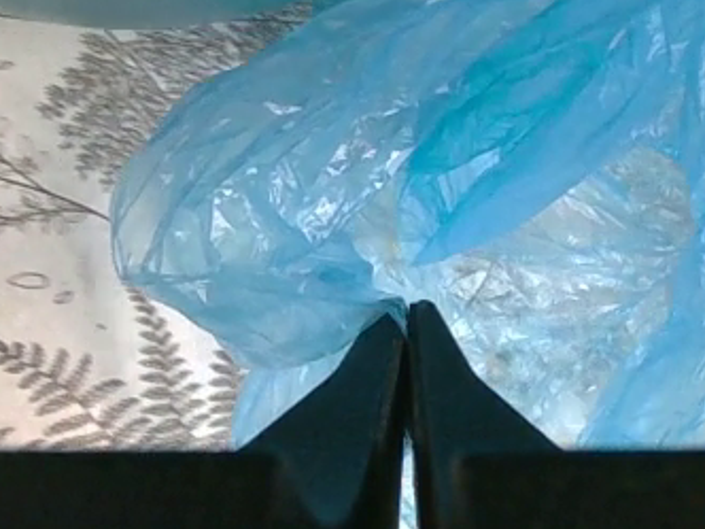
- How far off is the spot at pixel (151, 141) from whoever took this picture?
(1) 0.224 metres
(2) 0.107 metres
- (1)
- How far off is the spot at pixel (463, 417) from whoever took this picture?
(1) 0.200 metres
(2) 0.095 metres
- (2)
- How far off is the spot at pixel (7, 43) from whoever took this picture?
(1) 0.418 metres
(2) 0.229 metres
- (2)
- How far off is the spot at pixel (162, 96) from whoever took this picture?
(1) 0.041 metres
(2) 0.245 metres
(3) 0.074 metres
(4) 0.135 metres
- (2)
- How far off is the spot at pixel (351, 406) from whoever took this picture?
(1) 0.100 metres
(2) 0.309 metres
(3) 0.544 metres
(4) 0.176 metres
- (1)
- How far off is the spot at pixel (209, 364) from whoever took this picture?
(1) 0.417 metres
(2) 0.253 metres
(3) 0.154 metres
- (2)
